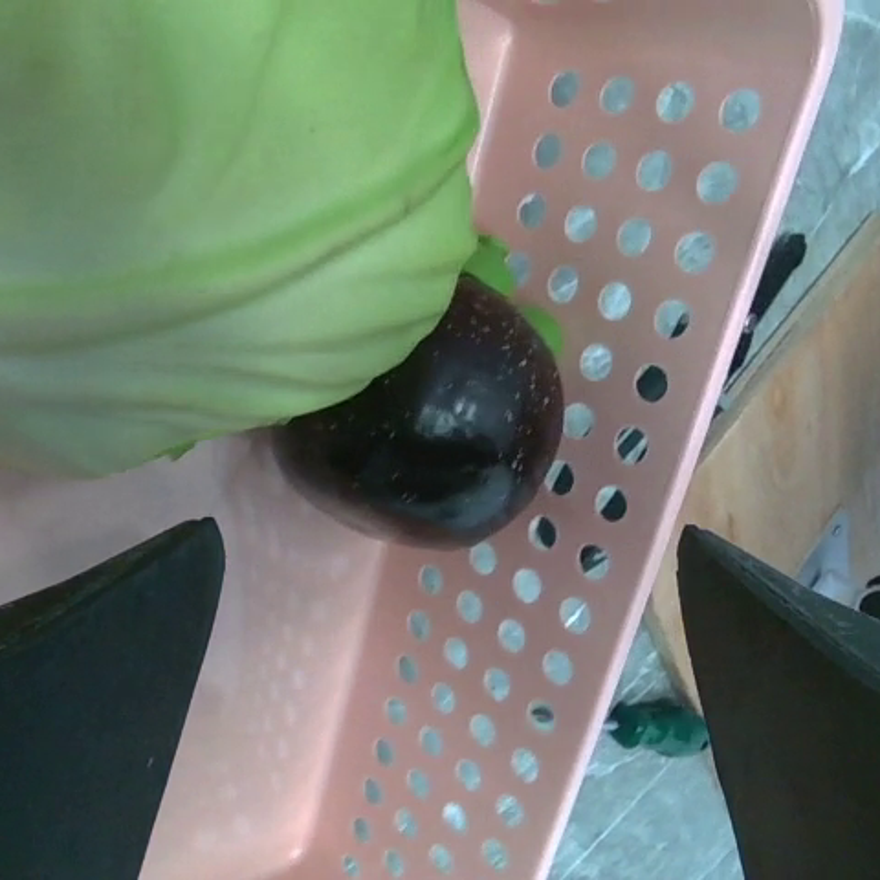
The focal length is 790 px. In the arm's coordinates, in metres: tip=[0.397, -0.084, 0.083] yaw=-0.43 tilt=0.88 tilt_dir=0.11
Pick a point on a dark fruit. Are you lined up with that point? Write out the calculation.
Dark fruit: at (424, 459)
Spot straight below the gripper: (394, 507)
Gap right in the picture ≈ 0.005 m
Gap up in the picture ≈ 0.011 m
Picture right, in the arm's axes = (cos(yaw), sin(yaw)) = (cos(-0.43), sin(-0.43)) = (0.909, -0.417)
Picture up, in the arm's axes = (-sin(yaw), cos(yaw)) = (0.417, 0.909)
Move = gap right × picture right + gap up × picture up = 0.005 × (0.909, -0.417) + 0.011 × (0.417, 0.909) = (0.009, 0.008) m
Target = tip + move = (0.397, -0.084) + (0.009, 0.008) = (0.406, -0.076) m
Length of the move = √(0.009² + 0.008²) = 0.012 m
Lined up (within 0.02 m)? 0.012 < 0.02, so yes
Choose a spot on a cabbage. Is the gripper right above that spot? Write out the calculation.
Cabbage: at (88, 215)
Spot straight below the gripper: (394, 507)
Gap right in the picture ≈ -0.057 m
Gap up in the picture ≈ 0.069 m
Picture right, in the arm's axes = (cos(yaw), sin(yaw)) = (cos(-0.43), sin(-0.43)) = (0.909, -0.417)
Picture up, in the arm's axes = (-sin(yaw), cos(yaw)) = (0.417, 0.909)
Move = gap right × picture right + gap up × picture up = -0.057 × (0.909, -0.417) + 0.069 × (0.417, 0.909) = (-0.023, 0.086) m
Target = tip + move = (0.397, -0.084) + (-0.023, 0.086) = (0.374, 0.002) m
Length of the move = √((-0.023)² + 0.086²) = 0.089 m
Lined up (within 0.02 m)? 0.089 ≥ 0.02, so no
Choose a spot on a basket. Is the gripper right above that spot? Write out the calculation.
Basket: at (402, 697)
Spot straight below the gripper: (394, 507)
Gap right in the picture ≈ 0.023 m
Gap up in the picture ≈ -0.089 m
Picture right, in the arm's axes = (cos(yaw), sin(yaw)) = (cos(-0.43), sin(-0.43)) = (0.909, -0.417)
Picture up, in the arm's axes = (-sin(yaw), cos(yaw)) = (0.417, 0.909)
Move = gap right × picture right + gap up × picture up = 0.023 × (0.909, -0.417) + (-0.089) × (0.417, 0.909) = (-0.016, -0.090) m
Target = tip + move = (0.397, -0.084) + (-0.016, -0.090) = (0.381, -0.174) m
Length of the move = √((-0.016)² + (-0.090)²) = 0.091 m
Lined up (within 0.02 m)? 0.091 ≥ 0.02, so no
